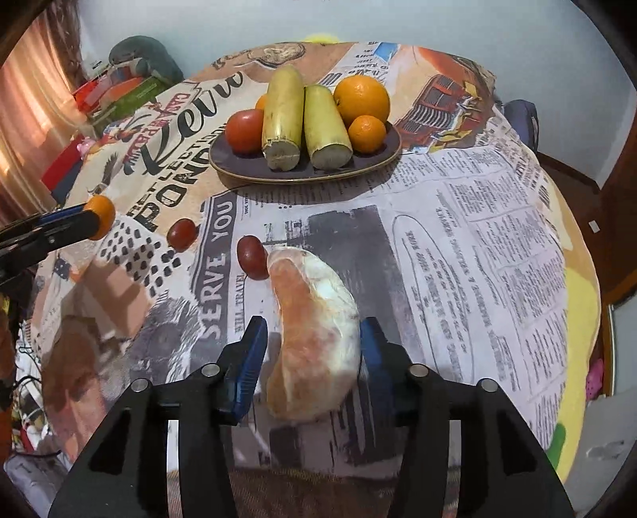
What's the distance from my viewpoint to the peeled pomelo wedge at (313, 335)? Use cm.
11.1 cm

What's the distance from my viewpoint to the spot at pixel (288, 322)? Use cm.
11.7 cm

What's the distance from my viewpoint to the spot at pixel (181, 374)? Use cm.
12.4 cm

